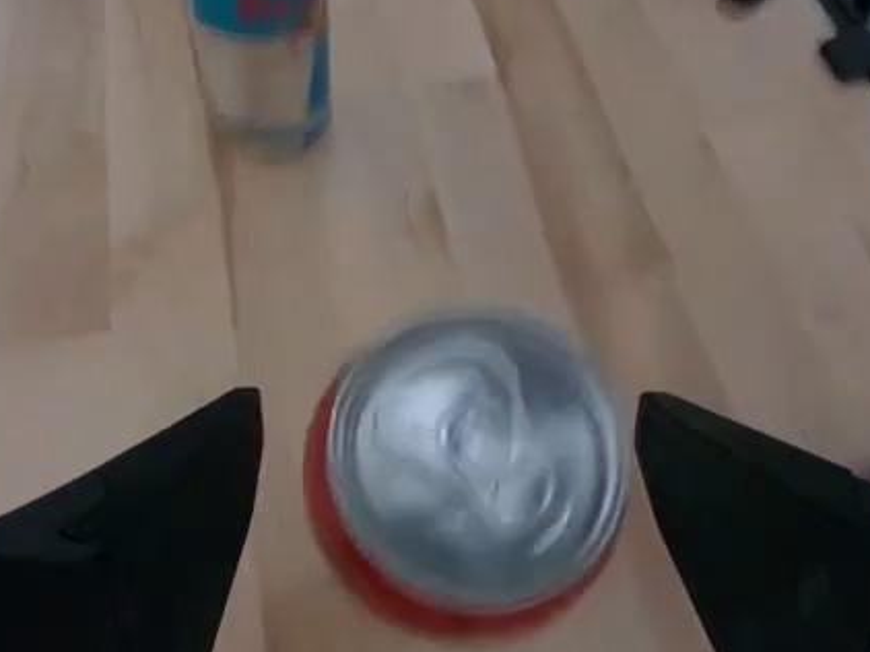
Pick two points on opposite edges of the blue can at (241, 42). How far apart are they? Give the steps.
Real size: about 4.8 cm
Edge pixels: (196, 45), (326, 37)
Size in the image = sqrt((326 - 196)^2 + (45 - 37)^2) = 130 px
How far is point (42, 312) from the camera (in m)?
0.257
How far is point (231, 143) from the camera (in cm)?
29.9
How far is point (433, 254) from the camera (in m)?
0.282
